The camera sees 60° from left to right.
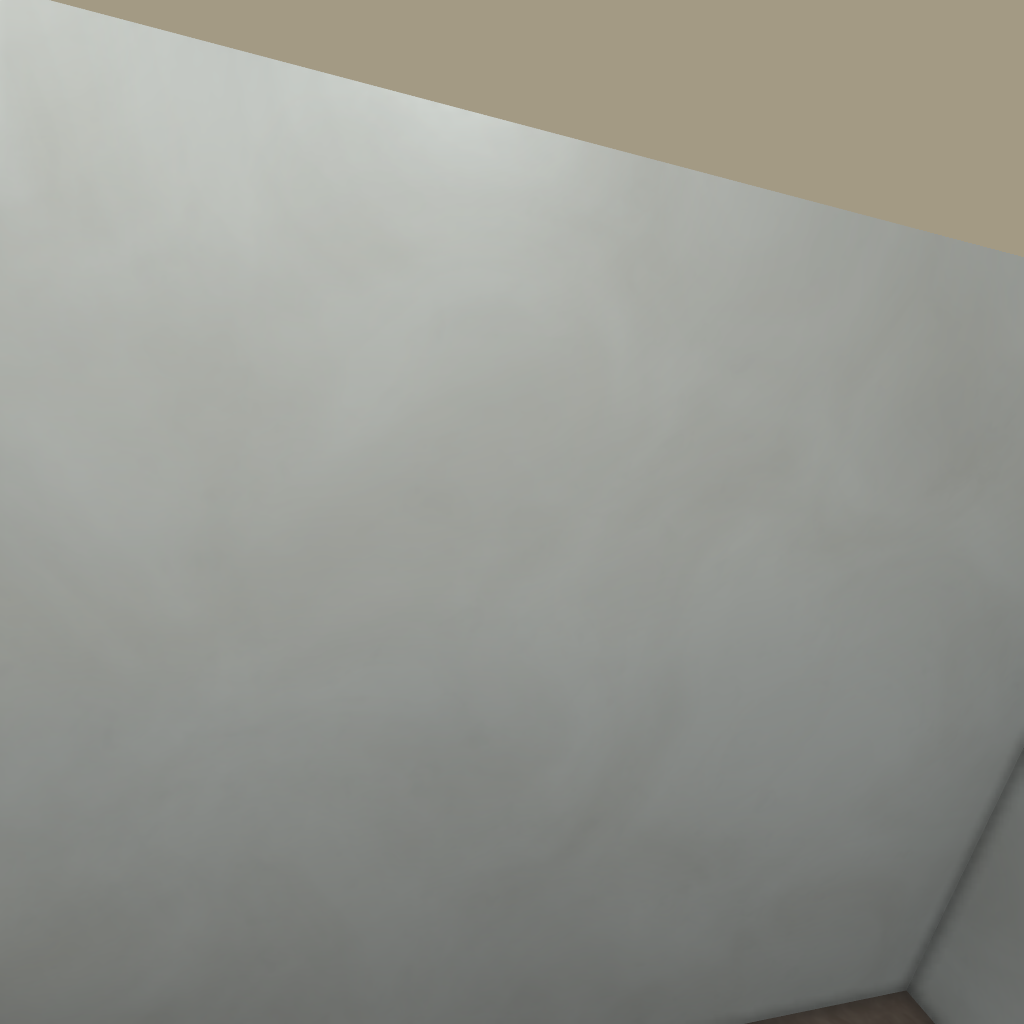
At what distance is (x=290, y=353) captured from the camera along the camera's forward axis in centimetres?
98.8

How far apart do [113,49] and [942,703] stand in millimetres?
1632

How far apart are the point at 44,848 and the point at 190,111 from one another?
892mm

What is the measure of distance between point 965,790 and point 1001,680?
0.860 feet

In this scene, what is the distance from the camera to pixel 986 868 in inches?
73.58

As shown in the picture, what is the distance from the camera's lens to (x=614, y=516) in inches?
48.39

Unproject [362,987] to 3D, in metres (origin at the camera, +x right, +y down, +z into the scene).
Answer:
(-0.236, 0.752, 1.414)

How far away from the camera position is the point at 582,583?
125.5 cm

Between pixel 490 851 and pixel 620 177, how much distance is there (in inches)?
39.31

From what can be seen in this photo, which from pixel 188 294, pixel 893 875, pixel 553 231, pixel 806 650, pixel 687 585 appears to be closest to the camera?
pixel 188 294

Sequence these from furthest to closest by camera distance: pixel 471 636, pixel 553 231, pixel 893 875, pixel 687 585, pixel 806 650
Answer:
pixel 893 875
pixel 806 650
pixel 687 585
pixel 471 636
pixel 553 231

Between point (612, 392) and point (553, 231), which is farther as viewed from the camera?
point (612, 392)

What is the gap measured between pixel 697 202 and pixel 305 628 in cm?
71.6

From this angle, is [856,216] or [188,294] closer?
[188,294]

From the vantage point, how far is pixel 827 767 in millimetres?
1612

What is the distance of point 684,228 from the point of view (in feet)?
3.599

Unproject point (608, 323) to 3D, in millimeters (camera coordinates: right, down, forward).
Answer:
(120, -234, 1111)

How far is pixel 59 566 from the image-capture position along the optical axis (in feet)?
3.249

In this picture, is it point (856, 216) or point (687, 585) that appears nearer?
point (856, 216)

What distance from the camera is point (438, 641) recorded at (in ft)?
3.961

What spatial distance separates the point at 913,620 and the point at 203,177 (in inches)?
51.05

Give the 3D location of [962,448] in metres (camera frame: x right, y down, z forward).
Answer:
(0.713, -0.100, 1.415)

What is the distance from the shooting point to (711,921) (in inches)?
65.73
